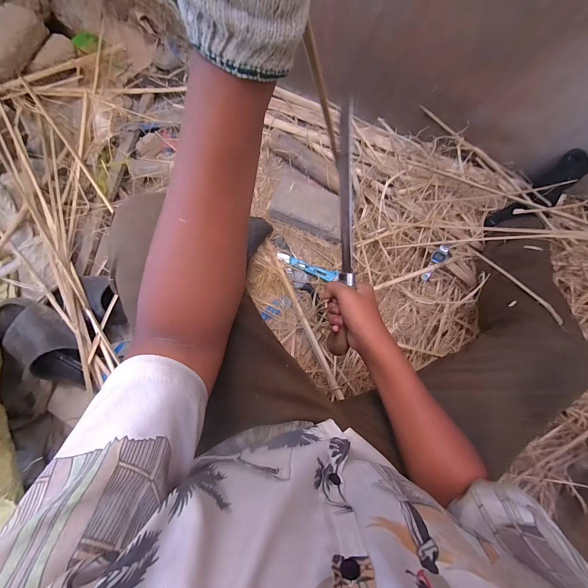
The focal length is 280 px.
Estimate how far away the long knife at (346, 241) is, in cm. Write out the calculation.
Opposite edges: (351, 96), (339, 355)
Physical span across the view: about 39.6 cm
Span in the image = sqrt((351 - 339)^2 + (355 - 96)^2) = 259 px
Depth = focal length * physical span / span in the image = 280 * 39.6 / 259 = 42.8 cm
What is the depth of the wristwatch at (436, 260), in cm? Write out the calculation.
Opposite edges: (449, 246), (421, 277)
Physical span across the view: about 10.5 cm
Span in the image = sqrt((449 - 421)^2 + (277 - 246)^2) = 42 px
Depth = focal length * physical span / span in the image = 280 * 10.5 / 42 = 70.0 cm
